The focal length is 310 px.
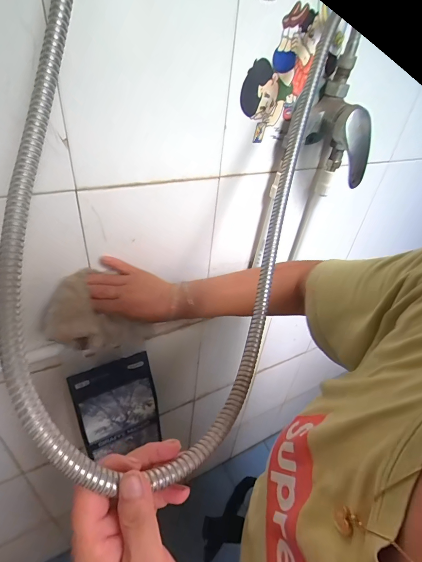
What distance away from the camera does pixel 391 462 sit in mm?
186

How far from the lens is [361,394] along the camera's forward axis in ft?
0.798

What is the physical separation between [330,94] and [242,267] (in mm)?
314

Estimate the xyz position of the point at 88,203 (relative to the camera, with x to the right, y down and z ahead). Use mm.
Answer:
(-154, -99, 388)

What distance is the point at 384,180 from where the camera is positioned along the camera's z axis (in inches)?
27.13

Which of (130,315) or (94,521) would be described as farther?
(130,315)

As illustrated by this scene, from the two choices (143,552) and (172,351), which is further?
(172,351)

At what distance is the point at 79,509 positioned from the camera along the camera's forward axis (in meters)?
0.187

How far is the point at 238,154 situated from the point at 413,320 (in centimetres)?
33.5

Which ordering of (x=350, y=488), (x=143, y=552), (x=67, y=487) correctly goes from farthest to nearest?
(x=67, y=487) → (x=350, y=488) → (x=143, y=552)

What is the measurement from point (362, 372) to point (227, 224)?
0.383m

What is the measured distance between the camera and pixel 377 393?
0.743ft

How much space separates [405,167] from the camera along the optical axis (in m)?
0.685

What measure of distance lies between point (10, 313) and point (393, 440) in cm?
25.4

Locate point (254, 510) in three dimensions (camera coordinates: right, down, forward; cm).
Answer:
(4.7, 24.9, 33.4)

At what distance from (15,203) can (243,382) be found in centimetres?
22.5

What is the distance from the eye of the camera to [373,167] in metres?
0.624

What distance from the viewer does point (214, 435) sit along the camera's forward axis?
23.9 centimetres

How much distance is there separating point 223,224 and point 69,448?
0.462 meters

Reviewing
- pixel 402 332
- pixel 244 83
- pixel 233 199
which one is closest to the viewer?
pixel 402 332

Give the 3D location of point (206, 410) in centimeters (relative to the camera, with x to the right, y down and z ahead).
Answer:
(-1.3, 37.7, 89.5)

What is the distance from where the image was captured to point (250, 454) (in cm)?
127.5
